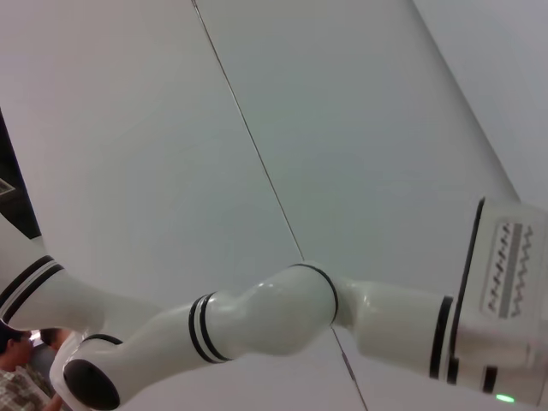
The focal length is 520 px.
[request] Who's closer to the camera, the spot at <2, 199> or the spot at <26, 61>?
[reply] The spot at <26, 61>.
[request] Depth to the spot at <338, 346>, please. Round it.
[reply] 0.90 m.
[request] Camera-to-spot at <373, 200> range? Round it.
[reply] 0.97 m.
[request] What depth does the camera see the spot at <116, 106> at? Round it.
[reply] 0.96 m.
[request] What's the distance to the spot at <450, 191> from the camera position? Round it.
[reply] 0.98 m.
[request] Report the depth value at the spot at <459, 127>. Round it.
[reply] 1.01 m.
